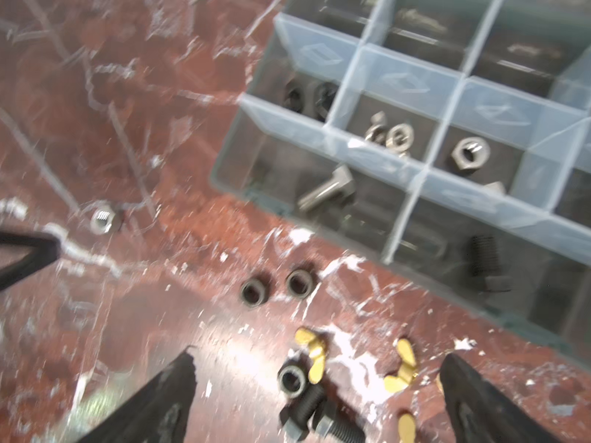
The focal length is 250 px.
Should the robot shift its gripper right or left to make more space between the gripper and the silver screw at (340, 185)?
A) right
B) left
B
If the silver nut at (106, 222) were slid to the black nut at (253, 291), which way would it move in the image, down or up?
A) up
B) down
B
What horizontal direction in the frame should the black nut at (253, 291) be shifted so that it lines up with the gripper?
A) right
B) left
A
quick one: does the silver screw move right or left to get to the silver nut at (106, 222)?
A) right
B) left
B
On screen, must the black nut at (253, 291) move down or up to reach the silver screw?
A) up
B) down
A
